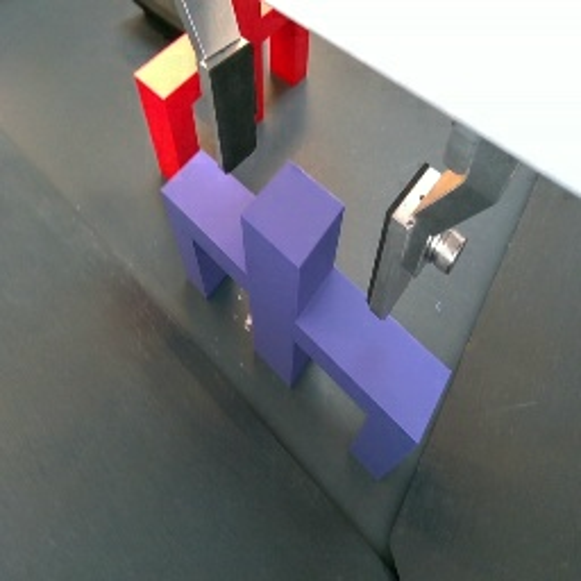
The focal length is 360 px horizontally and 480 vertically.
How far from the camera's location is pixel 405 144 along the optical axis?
30.4 centimetres

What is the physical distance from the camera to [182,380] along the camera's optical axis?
187mm

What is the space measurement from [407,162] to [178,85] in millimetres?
186

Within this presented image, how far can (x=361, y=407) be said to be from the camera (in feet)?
0.512

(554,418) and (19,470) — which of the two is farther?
(554,418)

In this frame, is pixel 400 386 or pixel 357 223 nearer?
pixel 400 386

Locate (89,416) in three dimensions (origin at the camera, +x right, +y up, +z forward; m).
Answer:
(-0.079, -0.039, 0.143)

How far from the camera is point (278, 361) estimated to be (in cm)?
20.6

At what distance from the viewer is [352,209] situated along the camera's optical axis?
274mm

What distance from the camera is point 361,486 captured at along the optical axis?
196 mm

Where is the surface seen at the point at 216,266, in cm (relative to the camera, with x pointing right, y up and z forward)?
(-4.4, 1.2, 23.2)

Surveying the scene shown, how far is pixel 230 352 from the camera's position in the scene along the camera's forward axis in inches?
8.88

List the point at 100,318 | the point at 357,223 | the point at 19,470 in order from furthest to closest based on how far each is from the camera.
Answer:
the point at 357,223, the point at 100,318, the point at 19,470

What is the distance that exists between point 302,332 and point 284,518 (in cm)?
6.2

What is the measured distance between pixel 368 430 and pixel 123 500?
105 mm

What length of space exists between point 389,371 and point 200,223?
0.105 metres

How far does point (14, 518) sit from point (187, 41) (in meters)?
0.228

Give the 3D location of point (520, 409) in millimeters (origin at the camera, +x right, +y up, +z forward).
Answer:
(117, -44, 174)

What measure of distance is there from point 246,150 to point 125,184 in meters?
0.168

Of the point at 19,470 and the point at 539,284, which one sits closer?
the point at 19,470

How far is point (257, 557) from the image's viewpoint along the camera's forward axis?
136mm

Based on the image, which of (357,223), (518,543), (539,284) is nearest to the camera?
(518,543)

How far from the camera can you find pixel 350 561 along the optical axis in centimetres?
15.6
